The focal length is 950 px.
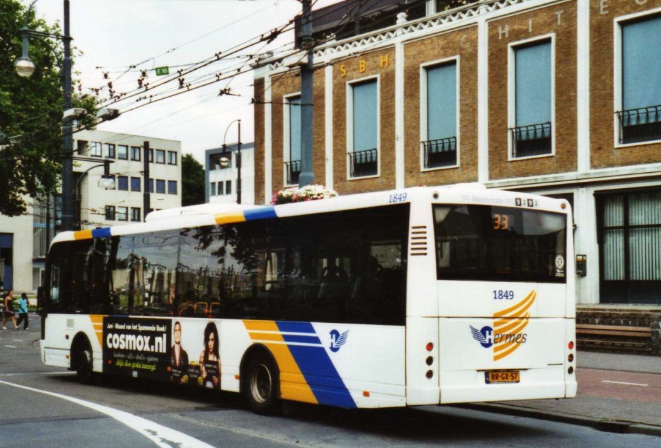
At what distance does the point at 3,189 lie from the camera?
40611mm

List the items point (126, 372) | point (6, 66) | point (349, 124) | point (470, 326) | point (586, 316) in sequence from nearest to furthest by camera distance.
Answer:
point (470, 326) < point (126, 372) < point (586, 316) < point (349, 124) < point (6, 66)

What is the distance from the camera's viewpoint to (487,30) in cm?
2624

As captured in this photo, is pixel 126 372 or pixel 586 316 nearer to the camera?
pixel 126 372

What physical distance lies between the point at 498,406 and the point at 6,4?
30.8 m

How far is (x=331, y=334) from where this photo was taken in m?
11.0

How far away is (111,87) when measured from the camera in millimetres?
20429

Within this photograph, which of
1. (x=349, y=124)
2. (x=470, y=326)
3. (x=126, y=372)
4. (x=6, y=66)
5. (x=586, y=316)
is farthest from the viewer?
(x=6, y=66)

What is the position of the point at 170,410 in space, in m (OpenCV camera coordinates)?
(-2.14, 2.49, 12.59)

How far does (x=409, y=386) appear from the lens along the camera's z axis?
32.6 ft

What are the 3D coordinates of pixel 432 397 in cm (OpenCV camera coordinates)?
(106, 181, 989)

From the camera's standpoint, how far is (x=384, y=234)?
34.3 ft

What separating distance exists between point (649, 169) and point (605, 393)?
1021cm

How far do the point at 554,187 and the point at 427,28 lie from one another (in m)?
6.39

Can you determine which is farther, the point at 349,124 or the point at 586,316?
the point at 349,124

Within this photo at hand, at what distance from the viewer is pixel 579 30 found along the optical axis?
24.1m

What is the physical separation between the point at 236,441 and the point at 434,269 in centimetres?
275

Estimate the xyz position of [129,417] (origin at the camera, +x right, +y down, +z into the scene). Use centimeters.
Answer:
(-250, 240, 1167)

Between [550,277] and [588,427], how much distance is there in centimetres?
188

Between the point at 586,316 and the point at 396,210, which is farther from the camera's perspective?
the point at 586,316

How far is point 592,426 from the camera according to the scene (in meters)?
11.2

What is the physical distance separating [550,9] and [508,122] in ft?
10.2

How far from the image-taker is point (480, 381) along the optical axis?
33.6 ft
